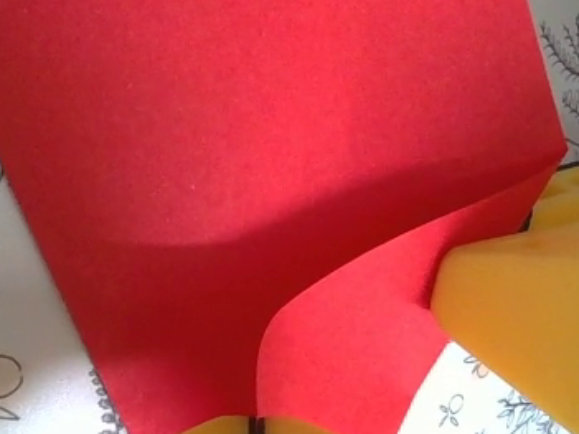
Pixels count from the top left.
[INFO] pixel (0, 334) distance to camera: 4 in
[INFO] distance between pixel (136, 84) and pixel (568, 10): 5 in
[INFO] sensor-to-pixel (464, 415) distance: 7 in
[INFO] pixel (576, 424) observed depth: 4 in
